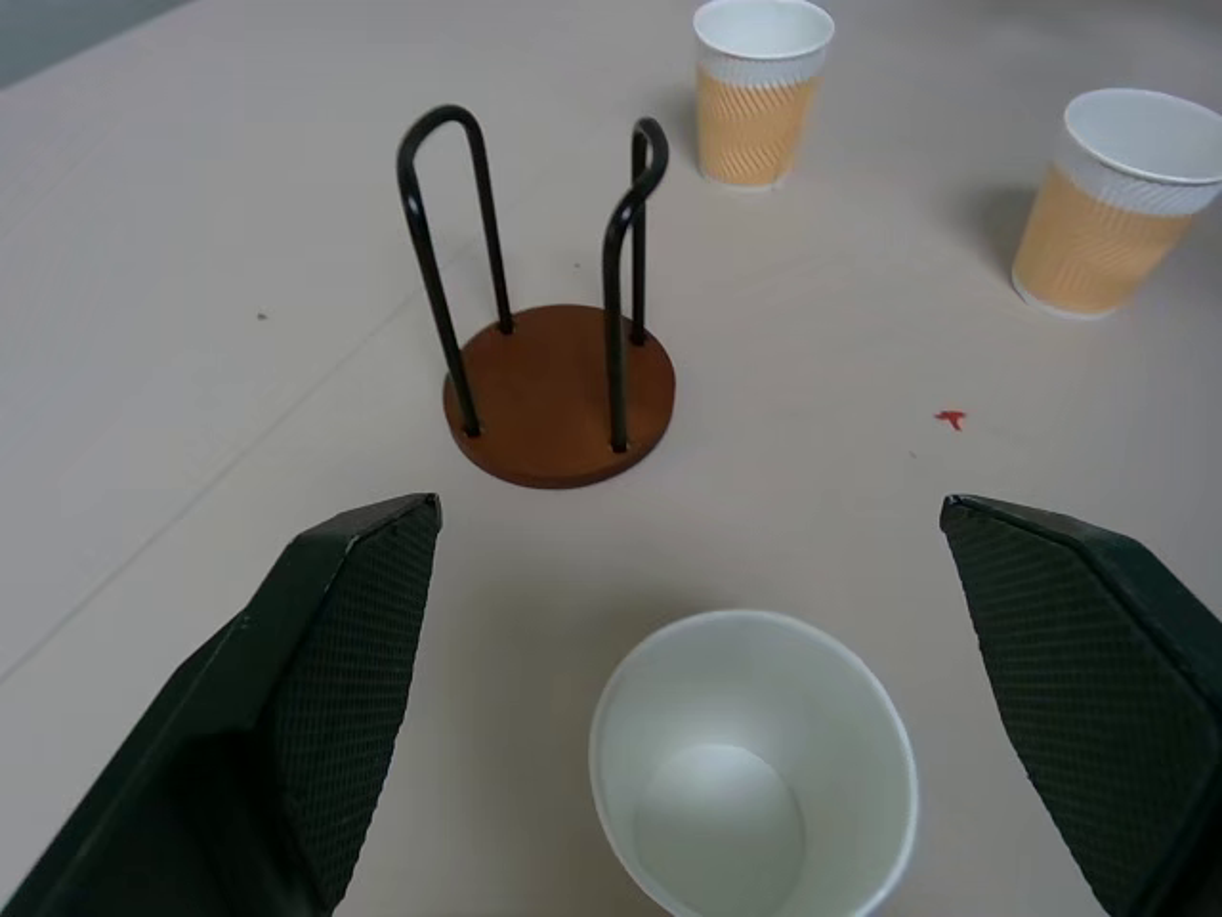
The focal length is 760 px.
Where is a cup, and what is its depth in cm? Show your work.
Position in the image: (1127, 191)
Opposite edges: (1086, 317), (1161, 95)
Apparent size = sqrt((1161 - 1086)^2 + (317 - 95)^2) = 234 px
Real size ≈ 10.3 cm
Distance from the camera = focal length * real size / apparent size = 760 * 10.3 / 234 = 33.5 cm
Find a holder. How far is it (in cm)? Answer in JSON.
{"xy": [558, 421], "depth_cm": 33.0}
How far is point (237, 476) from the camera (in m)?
0.336
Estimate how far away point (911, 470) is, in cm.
31.9
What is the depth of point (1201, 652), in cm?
6.2
